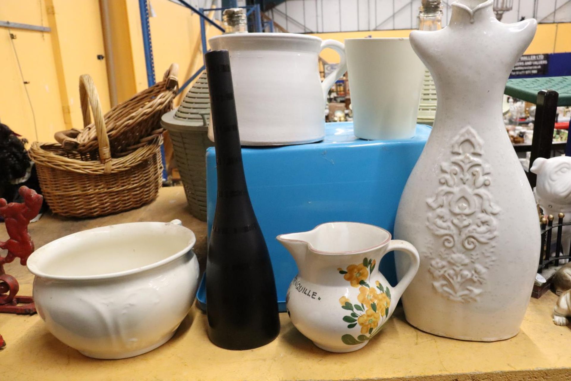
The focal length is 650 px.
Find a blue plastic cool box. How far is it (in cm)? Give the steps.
Pixel: (322, 189)
Edges: (209, 226), (425, 143)
Size in pixels = sqrt((425 - 209)**2 + (226 - 143)**2) = 231 px
Real size ~ 34.4 cm
Distance = focal length * real size / size in pixels = 650 * 34.4 / 231 = 96.8 cm
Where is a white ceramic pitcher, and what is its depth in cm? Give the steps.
Pixel: (343, 282)
Edges: (324, 349), (361, 223)
Size in pixels = sqrt((361 - 324)**2 + (349 - 223)**2) = 131 px
Real size ~ 17.2 cm
Distance = focal length * real size / size in pixels = 650 * 17.2 / 131 = 85.3 cm
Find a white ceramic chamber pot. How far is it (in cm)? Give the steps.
Pixel: (116, 287)
Edges: (36, 305), (197, 268)
Size in pixels = sqrt((197 - 36)**2 + (305 - 268)**2) = 165 px
Real size ~ 22.0 cm
Distance = focal length * real size / size in pixels = 650 * 22.0 / 165 = 86.7 cm
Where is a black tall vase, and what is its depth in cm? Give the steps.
Pixel: (235, 235)
Edges: (219, 50), (246, 347)
Size in pixels = sqrt((246 - 219)**2 + (347 - 50)**2) = 298 px
Real size ~ 40.1 cm
Distance = focal length * real size / size in pixels = 650 * 40.1 / 298 = 87.5 cm
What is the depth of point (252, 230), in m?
0.881
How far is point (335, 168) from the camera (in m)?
0.959
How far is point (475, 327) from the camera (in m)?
0.889
